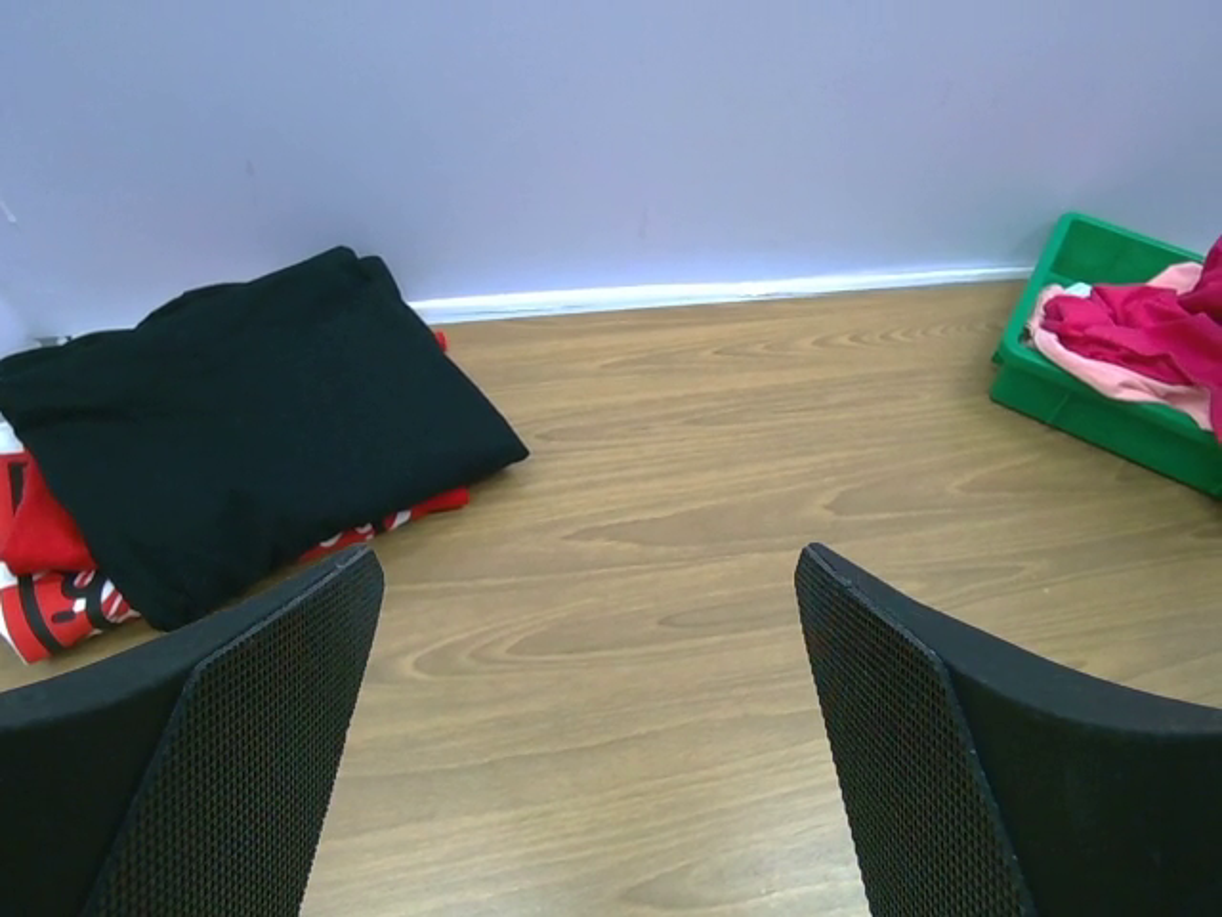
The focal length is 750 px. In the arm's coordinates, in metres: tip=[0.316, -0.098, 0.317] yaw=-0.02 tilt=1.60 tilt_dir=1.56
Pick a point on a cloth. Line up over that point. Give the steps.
Cloth: pixel (281, 409)
Going straight down, the gripper lands at: (566, 897)
Error right in the picture ≈ -0.201 m
Error up in the picture ≈ 0.268 m
Picture right, in the arm's axes = (cos(yaw), sin(yaw)) = (cos(-0.02), sin(-0.02)) = (1.000, -0.020)
Picture up, in the arm's axes = (-sin(yaw), cos(yaw)) = (0.020, 1.000)
Move = error right × picture right + error up × picture up = -0.201 × (1.000, -0.020) + 0.268 × (0.020, 1.000) = (-0.196, 0.272) m
Target = tip + move = (0.316, -0.098) + (-0.196, 0.272) = (0.120, 0.174) m
Distance to move = √((-0.196)² + 0.272²) = 0.335 m
Lined up already (within 0.02 m)? 0.335 ≥ 0.02, so no
